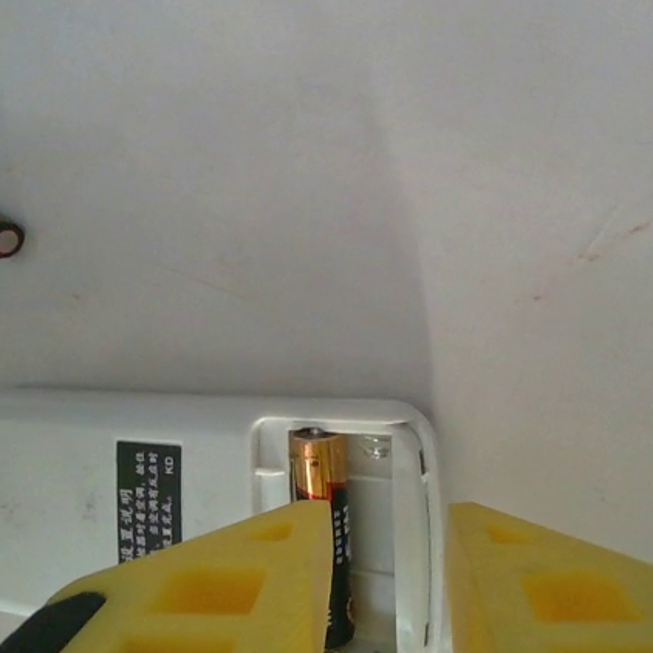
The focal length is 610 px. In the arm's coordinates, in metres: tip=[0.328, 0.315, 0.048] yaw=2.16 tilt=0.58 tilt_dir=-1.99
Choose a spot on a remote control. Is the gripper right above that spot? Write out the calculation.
Remote control: pixel (58, 512)
Going straight down, the gripper lands at: (426, 492)
Gap right in the image ≈ -0.083 m
Gap up in the image ≈ -0.012 m
Image right, in the arm's axes = (cos(yaw), sin(yaw)) = (cos(2.16), sin(2.16)) = (-0.556, 0.831)
Image up, in the arm's axes = (-sin(yaw), cos(yaw)) = (-0.831, -0.556)
Move = gap right × image right + gap up × image up = -0.083 × (-0.556, 0.831) + (-0.012) × (-0.831, -0.556) = (0.056, -0.062) m
Target = tip + move = (0.328, 0.315) + (0.056, -0.062) = (0.384, 0.253) m
Distance to move = √(0.056² + (-0.062)²) = 0.084 m
Lined up (within 0.02 m)? 0.084 ≥ 0.02, so no
